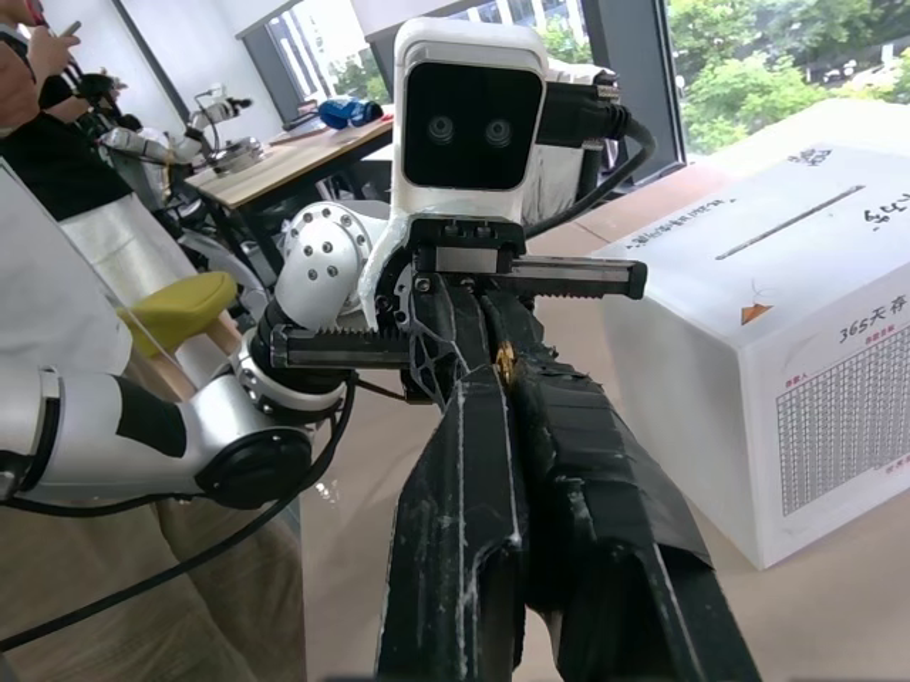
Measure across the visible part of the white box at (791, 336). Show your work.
True size ≈ 18.4 cm
Opposite edges: (721, 192), (874, 505)
Size in pixels = √((874 − 721)² + (505 − 192)²) = 348 px
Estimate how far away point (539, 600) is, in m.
0.064
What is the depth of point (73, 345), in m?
0.633
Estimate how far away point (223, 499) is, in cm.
33.5
